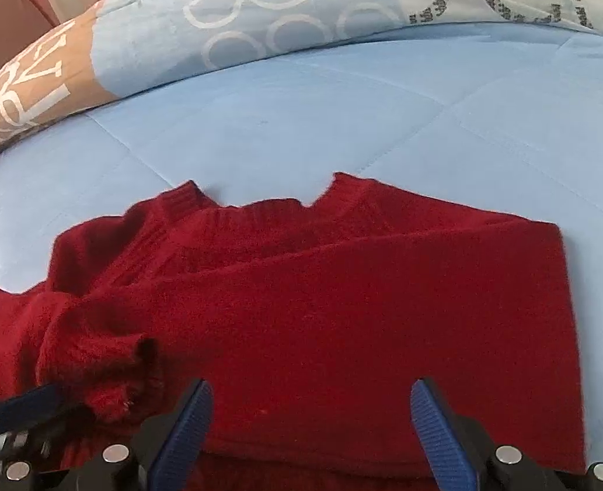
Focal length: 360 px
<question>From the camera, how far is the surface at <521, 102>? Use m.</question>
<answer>0.311 meters.</answer>
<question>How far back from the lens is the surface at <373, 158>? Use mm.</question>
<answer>292 millimeters.</answer>
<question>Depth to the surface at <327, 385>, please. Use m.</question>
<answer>0.164 meters.</answer>
